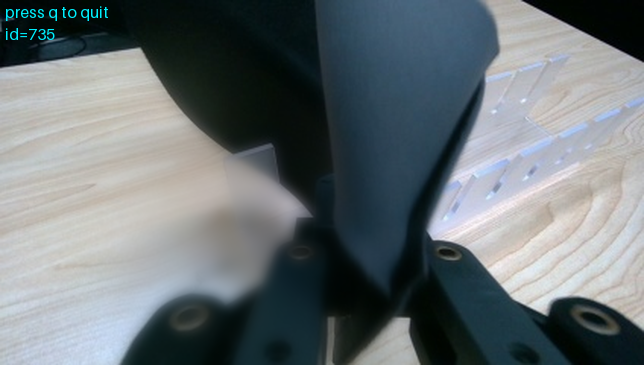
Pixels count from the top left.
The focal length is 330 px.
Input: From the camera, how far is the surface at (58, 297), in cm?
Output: 18.2 centimetres
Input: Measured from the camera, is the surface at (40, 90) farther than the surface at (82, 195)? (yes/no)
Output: yes
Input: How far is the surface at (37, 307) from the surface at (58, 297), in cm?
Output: 1.0 centimetres
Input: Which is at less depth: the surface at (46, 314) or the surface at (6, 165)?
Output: the surface at (46, 314)
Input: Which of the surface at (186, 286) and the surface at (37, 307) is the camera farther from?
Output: the surface at (186, 286)
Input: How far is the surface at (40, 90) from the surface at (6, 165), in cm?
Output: 11.2 centimetres
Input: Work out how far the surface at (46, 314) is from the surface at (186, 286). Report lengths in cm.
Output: 7.5 centimetres
